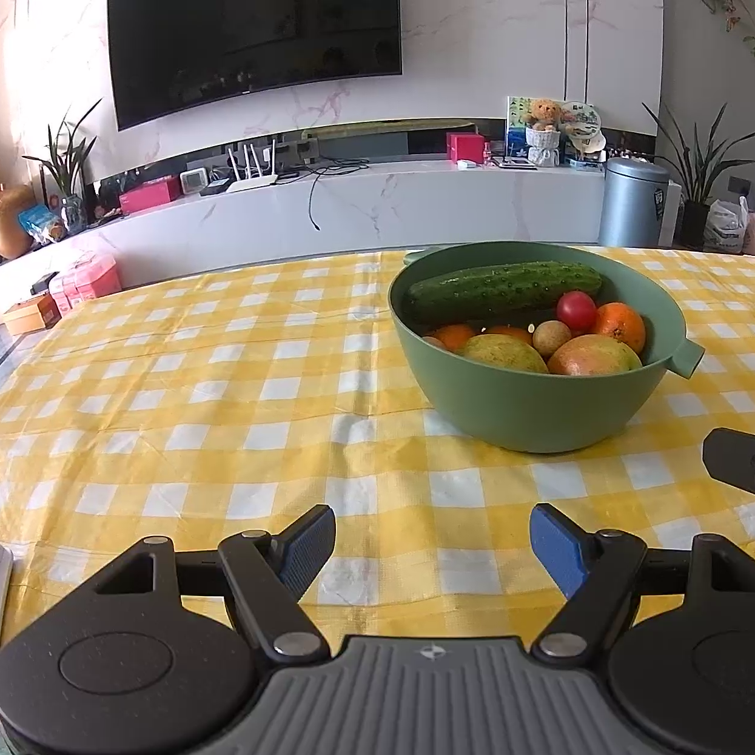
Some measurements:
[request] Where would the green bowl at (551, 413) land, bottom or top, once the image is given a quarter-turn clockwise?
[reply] bottom
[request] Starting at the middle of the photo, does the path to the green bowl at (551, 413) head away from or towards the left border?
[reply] away from
